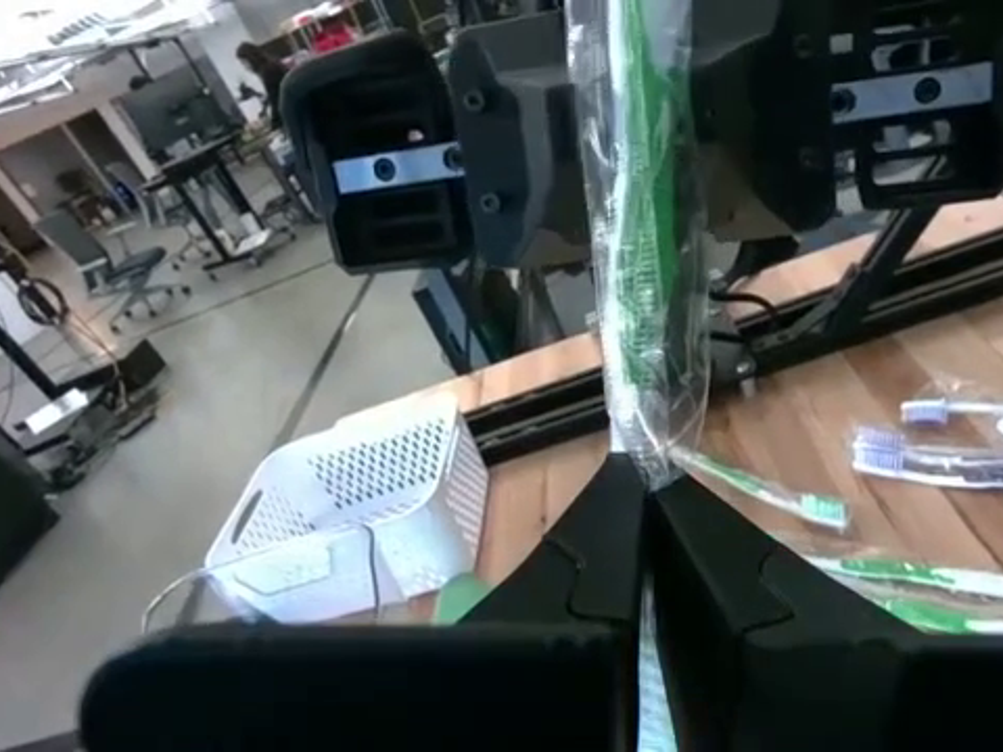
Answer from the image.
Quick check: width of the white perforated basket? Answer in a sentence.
I'd say 214 mm.
